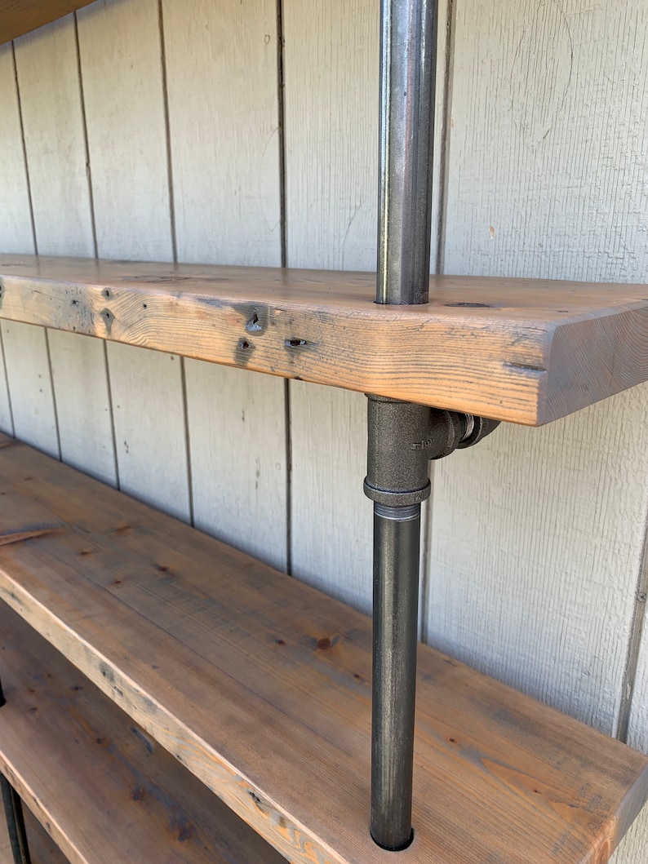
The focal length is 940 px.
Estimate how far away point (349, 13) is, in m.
0.856
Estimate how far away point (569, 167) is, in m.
0.748
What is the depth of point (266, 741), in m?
0.773
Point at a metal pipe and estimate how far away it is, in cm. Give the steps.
Position in the image: (394, 668)
Endpoints: (392, 847), (397, 507)
Span in the image = √((397 − 392)² + (847 − 507)²) = 340 px
Physical span ≈ 23.0 cm
Distance = focal length × physical span ÷ span in the image = 940 × 23.0 ÷ 340 = 63.6 cm
